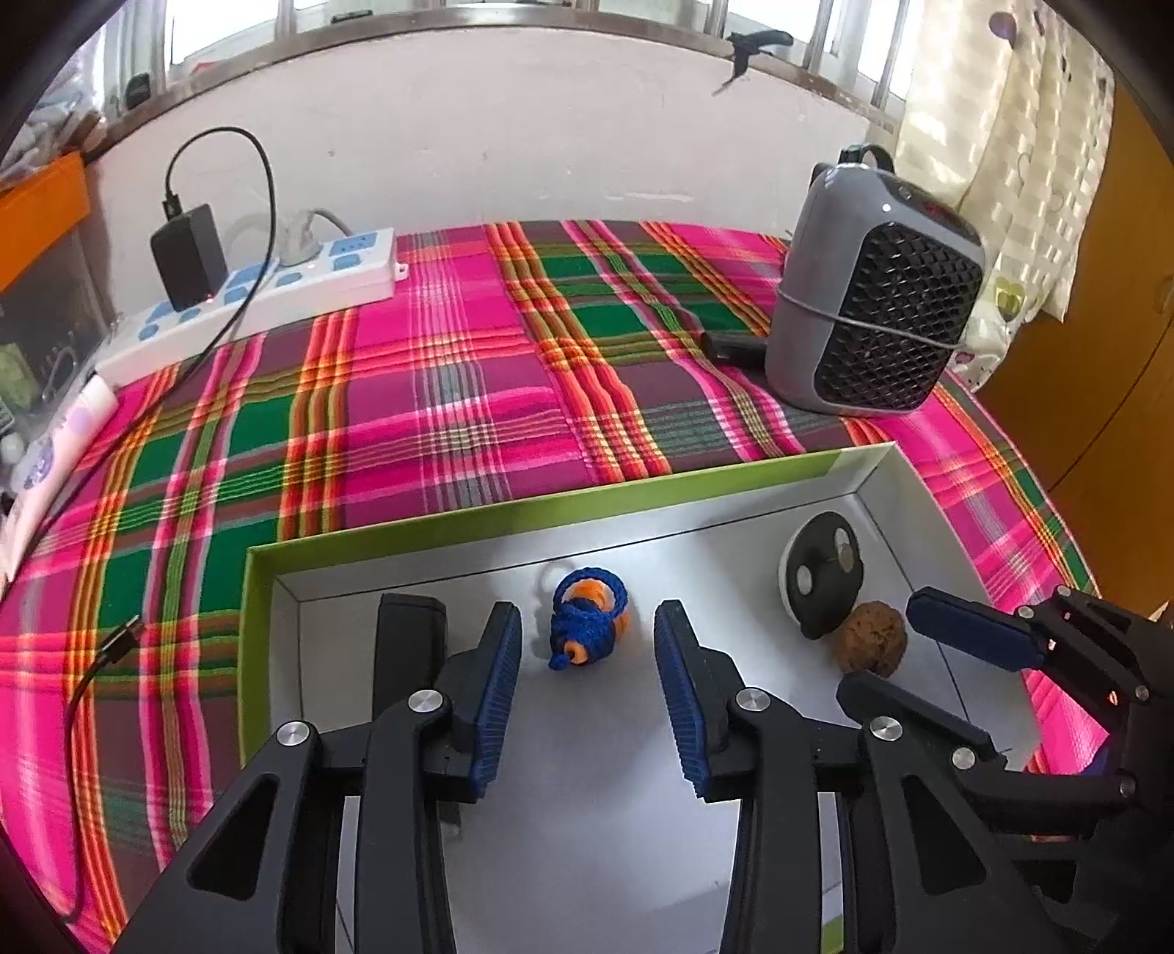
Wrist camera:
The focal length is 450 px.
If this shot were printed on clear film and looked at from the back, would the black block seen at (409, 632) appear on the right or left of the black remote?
right
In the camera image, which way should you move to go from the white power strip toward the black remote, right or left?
right
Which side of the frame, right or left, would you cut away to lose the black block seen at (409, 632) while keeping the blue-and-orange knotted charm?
left
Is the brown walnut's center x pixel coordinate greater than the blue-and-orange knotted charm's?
yes
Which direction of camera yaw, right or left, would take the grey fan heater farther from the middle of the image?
left
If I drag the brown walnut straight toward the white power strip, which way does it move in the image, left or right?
left
